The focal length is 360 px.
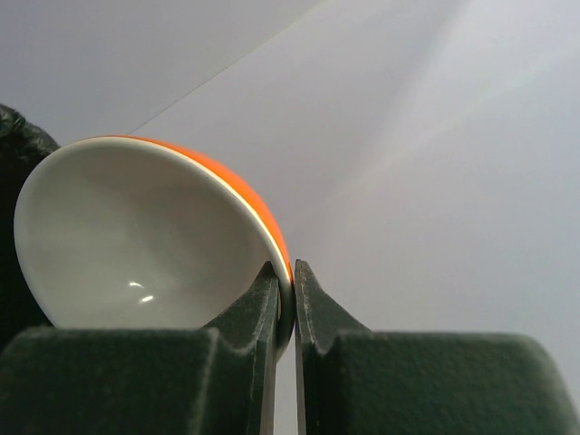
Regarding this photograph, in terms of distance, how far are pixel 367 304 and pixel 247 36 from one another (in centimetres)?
36.2

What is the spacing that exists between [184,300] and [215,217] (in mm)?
47

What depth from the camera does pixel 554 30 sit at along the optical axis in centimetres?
39.3

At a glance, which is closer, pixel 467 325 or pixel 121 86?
pixel 467 325

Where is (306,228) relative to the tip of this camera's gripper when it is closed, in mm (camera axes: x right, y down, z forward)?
(20, -11, 263)

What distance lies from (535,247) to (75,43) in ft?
1.854

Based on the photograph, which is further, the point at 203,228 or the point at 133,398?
the point at 203,228

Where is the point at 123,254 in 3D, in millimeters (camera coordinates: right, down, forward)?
(-81, 16, 172)

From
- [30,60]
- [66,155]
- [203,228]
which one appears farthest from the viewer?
[30,60]

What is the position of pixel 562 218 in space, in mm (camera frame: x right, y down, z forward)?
(274, -3, 355)

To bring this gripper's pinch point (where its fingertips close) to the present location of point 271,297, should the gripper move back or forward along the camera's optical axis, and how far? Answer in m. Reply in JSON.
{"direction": "back", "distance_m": 0.049}

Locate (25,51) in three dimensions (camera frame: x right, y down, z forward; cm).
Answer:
(-31.6, -20.3, 42.0)

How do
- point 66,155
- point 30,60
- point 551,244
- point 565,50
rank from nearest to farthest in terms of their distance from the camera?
1. point 66,155
2. point 551,244
3. point 565,50
4. point 30,60

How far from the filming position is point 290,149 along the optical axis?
42.9 cm

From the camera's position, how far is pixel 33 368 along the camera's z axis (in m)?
0.032

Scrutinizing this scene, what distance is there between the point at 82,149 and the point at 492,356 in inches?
5.29

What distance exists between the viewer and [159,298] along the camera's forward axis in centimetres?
17.9

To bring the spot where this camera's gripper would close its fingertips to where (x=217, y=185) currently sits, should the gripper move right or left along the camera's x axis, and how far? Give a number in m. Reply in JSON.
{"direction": "left", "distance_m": 0.022}

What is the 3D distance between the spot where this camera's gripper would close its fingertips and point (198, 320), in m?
0.060

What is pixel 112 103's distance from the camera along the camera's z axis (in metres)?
0.432

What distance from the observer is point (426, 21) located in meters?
0.427

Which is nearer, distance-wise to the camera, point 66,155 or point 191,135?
point 66,155

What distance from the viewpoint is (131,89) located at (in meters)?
0.434

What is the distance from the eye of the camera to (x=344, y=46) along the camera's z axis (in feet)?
1.444

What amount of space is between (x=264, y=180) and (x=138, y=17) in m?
0.255

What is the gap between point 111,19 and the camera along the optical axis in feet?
1.408

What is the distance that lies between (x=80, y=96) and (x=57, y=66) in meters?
0.043
